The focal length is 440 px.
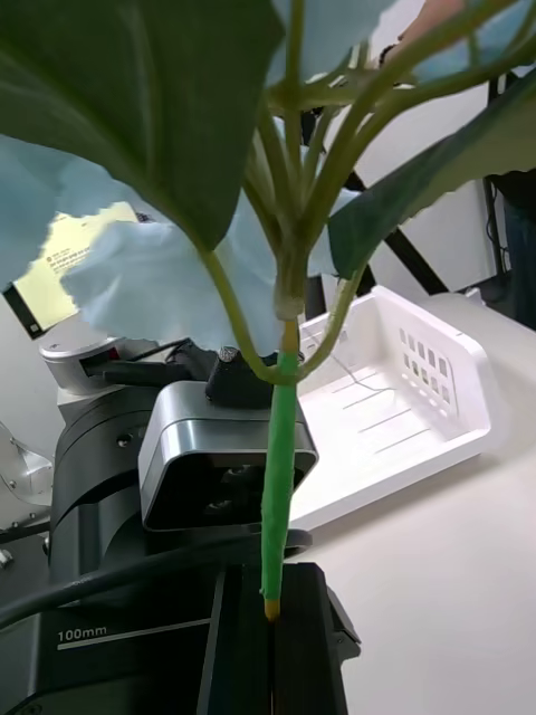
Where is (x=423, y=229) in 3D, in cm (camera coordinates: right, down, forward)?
(78.0, -62.6, 211.2)

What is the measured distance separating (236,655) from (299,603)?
1.5 centimetres

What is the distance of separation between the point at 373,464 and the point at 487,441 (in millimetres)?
125

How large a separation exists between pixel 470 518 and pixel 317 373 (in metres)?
0.32

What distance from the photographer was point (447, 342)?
47.6cm

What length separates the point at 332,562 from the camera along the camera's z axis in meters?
0.43

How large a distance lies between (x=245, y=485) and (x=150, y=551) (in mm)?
49

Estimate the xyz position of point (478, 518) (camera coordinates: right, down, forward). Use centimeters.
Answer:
(20.3, 15.0, 40.9)

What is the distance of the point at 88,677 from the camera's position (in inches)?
4.48

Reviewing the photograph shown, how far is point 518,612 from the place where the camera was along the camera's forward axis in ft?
1.09

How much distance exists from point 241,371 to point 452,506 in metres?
0.40

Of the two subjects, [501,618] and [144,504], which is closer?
[144,504]

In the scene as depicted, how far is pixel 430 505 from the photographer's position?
1.449 feet

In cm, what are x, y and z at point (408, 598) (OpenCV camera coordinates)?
(12.5, 20.5, 37.2)

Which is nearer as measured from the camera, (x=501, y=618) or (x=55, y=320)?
(x=501, y=618)

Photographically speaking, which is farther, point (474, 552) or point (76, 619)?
point (474, 552)

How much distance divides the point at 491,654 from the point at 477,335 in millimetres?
452

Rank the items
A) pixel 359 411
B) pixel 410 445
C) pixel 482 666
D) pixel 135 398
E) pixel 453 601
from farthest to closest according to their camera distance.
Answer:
pixel 359 411
pixel 410 445
pixel 453 601
pixel 482 666
pixel 135 398

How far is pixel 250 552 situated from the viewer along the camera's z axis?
142 mm

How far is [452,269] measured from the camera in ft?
7.30

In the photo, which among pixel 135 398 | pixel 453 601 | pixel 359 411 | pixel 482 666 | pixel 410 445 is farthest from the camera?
pixel 359 411

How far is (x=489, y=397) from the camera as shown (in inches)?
17.29

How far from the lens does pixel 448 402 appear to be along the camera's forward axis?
1.683 feet
